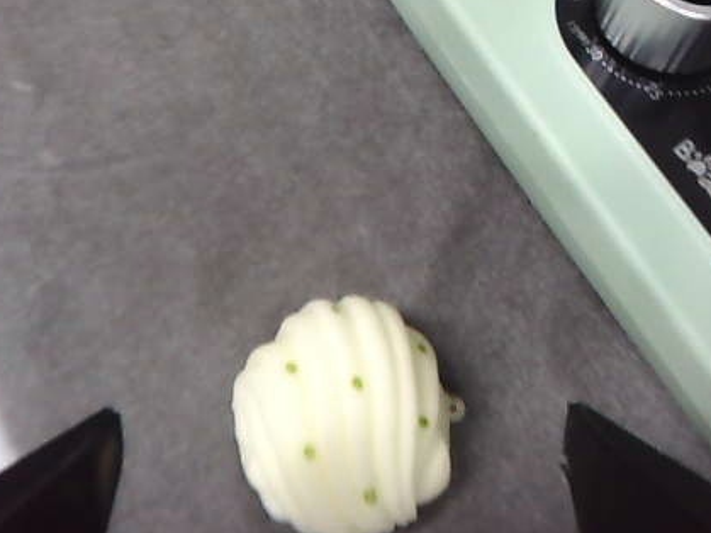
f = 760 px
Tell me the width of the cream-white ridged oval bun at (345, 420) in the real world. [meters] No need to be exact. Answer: I'd say 0.05 meters.
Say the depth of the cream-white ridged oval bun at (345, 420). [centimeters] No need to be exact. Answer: Its depth is about 16 centimeters.
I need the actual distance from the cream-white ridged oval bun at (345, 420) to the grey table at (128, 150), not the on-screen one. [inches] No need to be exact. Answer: Approximately 4 inches.
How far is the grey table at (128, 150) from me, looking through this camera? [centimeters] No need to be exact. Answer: The camera is 23 centimeters from the grey table at (128, 150).
